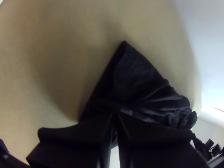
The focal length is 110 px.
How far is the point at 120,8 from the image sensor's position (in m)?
0.143

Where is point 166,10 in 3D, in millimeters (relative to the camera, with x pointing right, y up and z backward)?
(134, 183, -196)

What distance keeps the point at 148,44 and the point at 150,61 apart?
0.036 m

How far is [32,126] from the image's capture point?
117mm

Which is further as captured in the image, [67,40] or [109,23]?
[109,23]

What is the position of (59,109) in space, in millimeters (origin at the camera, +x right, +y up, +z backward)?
(-74, -35, -136)

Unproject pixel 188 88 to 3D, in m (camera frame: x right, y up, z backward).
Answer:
(0.318, -0.019, -0.364)

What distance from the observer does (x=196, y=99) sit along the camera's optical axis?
1.654 feet

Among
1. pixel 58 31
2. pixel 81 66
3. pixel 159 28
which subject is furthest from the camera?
pixel 159 28

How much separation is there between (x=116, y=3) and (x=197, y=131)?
2312 millimetres

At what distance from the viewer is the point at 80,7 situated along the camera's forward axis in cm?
11.4

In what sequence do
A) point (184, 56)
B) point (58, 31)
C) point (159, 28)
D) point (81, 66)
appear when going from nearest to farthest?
point (58, 31), point (81, 66), point (159, 28), point (184, 56)

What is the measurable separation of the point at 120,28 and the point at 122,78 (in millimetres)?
80

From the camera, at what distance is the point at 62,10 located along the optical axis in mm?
104

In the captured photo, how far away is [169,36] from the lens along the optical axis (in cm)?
22.0

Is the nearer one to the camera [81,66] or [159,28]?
[81,66]

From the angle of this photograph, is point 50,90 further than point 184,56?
No

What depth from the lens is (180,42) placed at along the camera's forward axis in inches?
9.94

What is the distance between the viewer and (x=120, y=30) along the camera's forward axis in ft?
0.503

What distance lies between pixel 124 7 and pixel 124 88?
0.448 feet

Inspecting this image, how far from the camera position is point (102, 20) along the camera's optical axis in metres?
0.135

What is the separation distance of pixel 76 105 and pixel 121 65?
90 mm

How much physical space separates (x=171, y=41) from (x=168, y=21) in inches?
2.14
